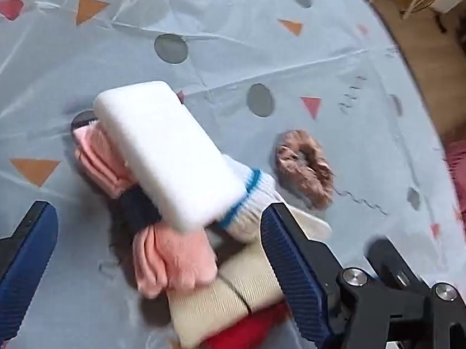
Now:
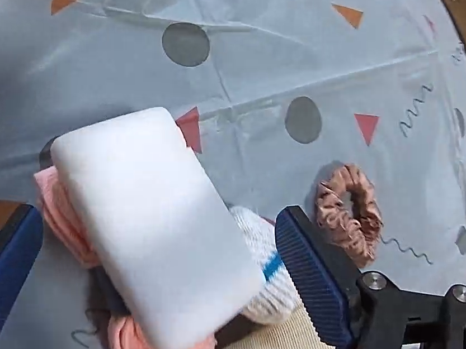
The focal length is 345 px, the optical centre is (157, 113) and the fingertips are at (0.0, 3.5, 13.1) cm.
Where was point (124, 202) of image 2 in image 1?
[148, 135]
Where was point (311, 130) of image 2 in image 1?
[267, 107]
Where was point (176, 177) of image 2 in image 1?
[180, 123]
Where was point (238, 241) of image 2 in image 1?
[225, 168]
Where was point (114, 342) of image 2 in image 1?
[140, 254]
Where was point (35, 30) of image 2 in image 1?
[64, 37]
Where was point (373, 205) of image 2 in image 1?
[323, 160]
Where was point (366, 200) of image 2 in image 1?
[316, 156]
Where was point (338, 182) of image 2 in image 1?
[291, 141]
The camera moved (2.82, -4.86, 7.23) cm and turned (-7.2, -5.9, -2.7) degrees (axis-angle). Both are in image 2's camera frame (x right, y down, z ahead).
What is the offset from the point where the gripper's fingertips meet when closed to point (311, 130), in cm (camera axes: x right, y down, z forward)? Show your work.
In image 1: (267, 107)
Lens distortion: large, but it has little effect on this depth
Without the rotation = (267, 107) rotated by (7.2, 5.9, 2.7) degrees = (310, 69)
Shift in y = 69 - 130 = -61 px
Pixels from centre = 69 - 113 = -44 px
Depth = (focal length * move down - pixels from centre * move ahead) / shift = (345 * (-4.86) - (-44) * 7.23) / (-61) = (-1676.7 - (-318.12)) / (-61) = -1358.58 / (-61) = 22.3 cm
Right of the camera: about 10.8 cm
Down from the camera: about 1.2 cm
From the fingertips = (right, down, depth) - fingertips = (10.8, 1.2, 22.3) - (0.0, 3.5, 13.1) = (10.8, -2.3, 9.2) cm
Is that point where the fingertips would close? no
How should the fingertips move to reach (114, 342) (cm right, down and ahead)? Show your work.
In image 1: (140, 254)
Lens distortion: too large to triangulate
Estimated depth: about 13.7 cm
Right of the camera: about -2.0 cm
Down from the camera: about 10.9 cm
From the fingertips = (right, down, depth) - fingertips = (-2.0, 10.9, 13.7) - (0.0, 3.5, 13.1) = (-2.0, 7.4, 0.6) cm
Is that point where the fingertips would close? no
